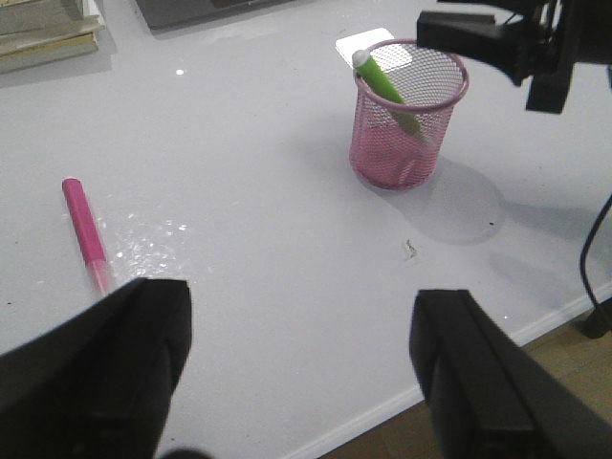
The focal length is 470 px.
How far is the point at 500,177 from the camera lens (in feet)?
1.42

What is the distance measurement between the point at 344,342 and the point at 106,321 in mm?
270

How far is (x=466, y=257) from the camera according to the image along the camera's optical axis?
383mm

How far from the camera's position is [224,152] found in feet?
1.48

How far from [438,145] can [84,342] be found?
1.172 ft

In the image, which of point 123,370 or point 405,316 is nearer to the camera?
point 123,370

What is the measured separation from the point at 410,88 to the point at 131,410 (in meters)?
0.38

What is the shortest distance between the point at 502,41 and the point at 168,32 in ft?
1.36

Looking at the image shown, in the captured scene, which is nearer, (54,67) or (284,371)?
(284,371)

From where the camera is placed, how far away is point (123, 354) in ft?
0.28

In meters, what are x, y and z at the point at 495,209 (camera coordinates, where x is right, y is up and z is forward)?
(0.165, -0.002, 0.412)

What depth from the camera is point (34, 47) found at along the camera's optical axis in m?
0.52

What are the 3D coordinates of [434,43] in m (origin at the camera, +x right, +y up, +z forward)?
(0.083, 0.107, 0.306)

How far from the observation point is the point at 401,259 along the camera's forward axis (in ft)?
1.25

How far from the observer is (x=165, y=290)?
0.348ft

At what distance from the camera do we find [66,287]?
364 millimetres

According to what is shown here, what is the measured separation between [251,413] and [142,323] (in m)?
0.24

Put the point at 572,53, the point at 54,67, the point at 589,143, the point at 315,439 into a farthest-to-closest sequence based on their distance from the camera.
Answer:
the point at 54,67, the point at 589,143, the point at 315,439, the point at 572,53

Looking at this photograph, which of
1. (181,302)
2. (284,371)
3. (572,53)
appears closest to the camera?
(181,302)

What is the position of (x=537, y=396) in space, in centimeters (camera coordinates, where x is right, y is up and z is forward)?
(3.7, -3.0, 7.5)

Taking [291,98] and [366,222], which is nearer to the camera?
[366,222]

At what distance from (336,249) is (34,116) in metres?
0.34

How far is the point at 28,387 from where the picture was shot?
0.226ft
